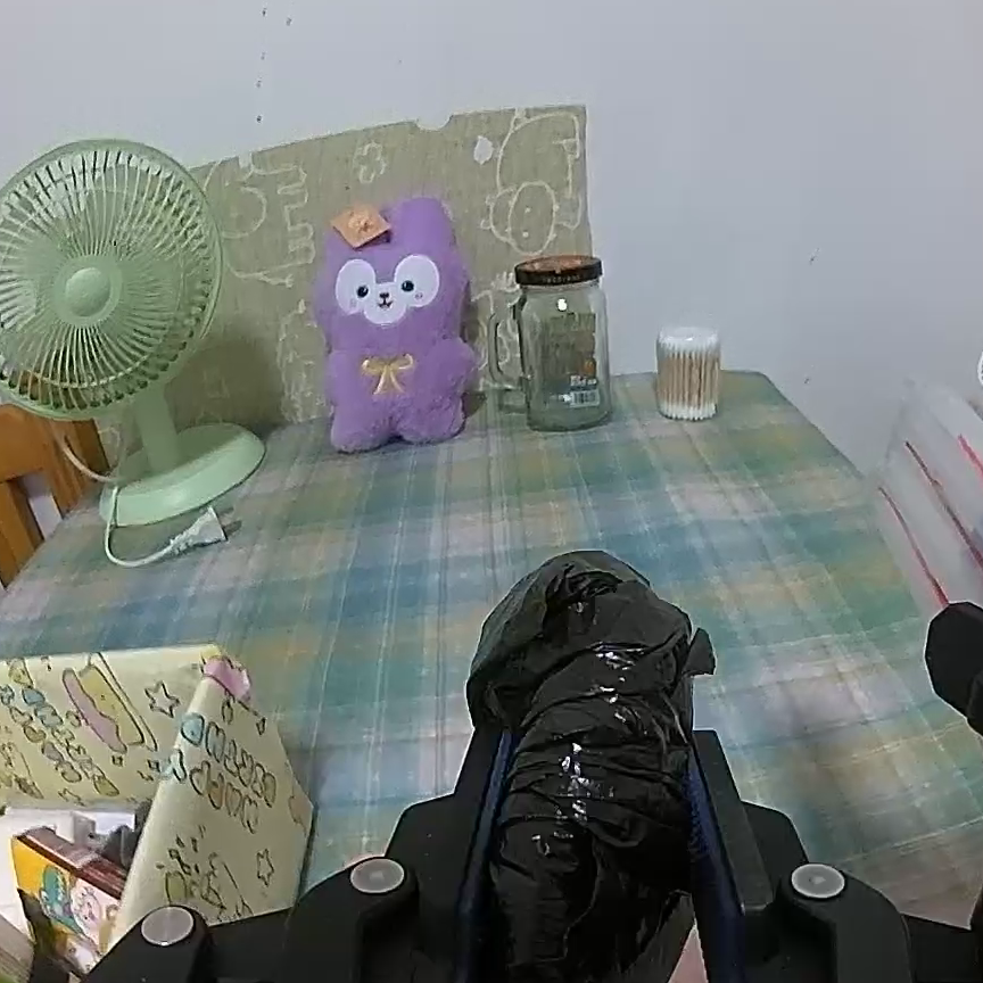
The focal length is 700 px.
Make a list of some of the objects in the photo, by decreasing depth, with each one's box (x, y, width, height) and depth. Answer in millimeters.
1. cotton swab container: [655, 327, 66, 94], 583 mm
2. glass mason jar: [490, 256, 121, 175], 539 mm
3. purple plush toy: [314, 197, 165, 255], 538 mm
4. small cardboard box: [11, 828, 114, 146], 168 mm

